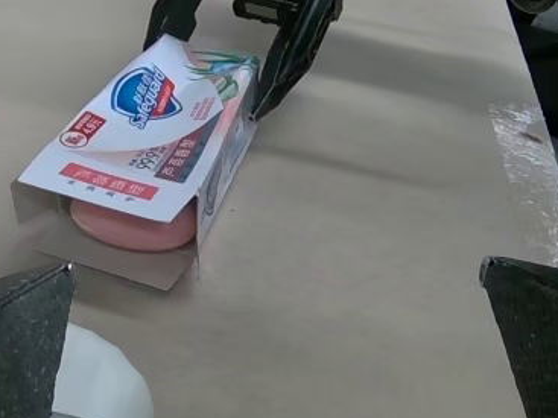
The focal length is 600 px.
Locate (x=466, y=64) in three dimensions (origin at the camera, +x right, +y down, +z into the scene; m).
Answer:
(0.122, -0.094, 0.400)

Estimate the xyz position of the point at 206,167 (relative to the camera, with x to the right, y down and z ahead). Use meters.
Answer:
(-0.026, -0.015, 0.216)

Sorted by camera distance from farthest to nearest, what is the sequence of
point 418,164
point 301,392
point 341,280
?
point 418,164 > point 341,280 > point 301,392

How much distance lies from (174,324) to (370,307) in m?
0.07

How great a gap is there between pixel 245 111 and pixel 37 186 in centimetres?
10.3

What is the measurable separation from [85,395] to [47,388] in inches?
2.02

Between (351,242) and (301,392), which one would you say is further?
(351,242)

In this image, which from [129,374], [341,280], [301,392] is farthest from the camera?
[341,280]

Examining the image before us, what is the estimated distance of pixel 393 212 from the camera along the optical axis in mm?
272

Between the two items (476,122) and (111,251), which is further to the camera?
(476,122)

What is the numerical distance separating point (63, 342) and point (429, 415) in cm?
13.6

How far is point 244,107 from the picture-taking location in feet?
0.85

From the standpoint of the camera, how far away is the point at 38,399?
83 millimetres

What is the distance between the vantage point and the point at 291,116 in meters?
0.32

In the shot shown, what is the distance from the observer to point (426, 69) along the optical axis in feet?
1.27

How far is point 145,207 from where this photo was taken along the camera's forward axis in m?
0.19

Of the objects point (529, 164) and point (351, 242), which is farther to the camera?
point (529, 164)

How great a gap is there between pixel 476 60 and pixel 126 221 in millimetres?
291

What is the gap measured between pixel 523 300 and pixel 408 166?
0.22 m

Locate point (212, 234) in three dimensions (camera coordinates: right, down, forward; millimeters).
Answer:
(-27, 11, 244)

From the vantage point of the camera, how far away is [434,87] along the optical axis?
0.37m

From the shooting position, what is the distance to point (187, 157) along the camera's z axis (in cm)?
21.9

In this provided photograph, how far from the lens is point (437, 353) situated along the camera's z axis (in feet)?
0.70
